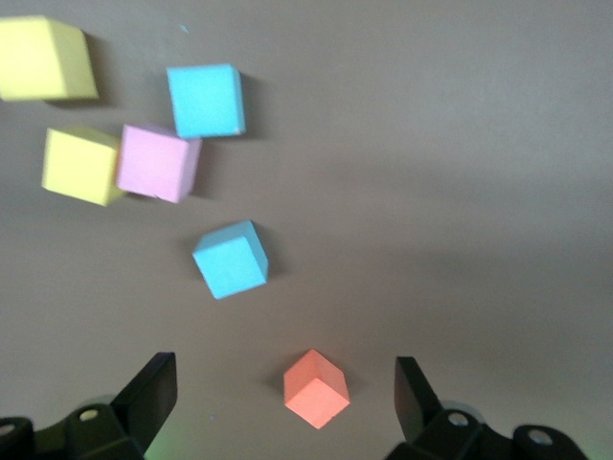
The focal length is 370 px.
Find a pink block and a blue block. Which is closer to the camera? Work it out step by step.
Pink block: pixel (316, 392), depth ≈ 47.1 cm
Blue block: pixel (205, 93), depth ≈ 34.7 cm
Compare the depths: 34.7 < 47.1
Closer: blue block
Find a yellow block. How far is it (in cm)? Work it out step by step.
Location: (81, 155)
Edges: (44, 161), (116, 168)
Apparent span = √((116 − 44)² + (168 − 161)²) = 72 px
Real span ≈ 6.6 cm
Distance = focal length × real span / apparent span = 370 × 6.6 / 72 = 33.9 cm
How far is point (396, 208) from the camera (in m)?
0.46
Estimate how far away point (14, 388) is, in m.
0.51
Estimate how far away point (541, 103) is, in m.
0.43
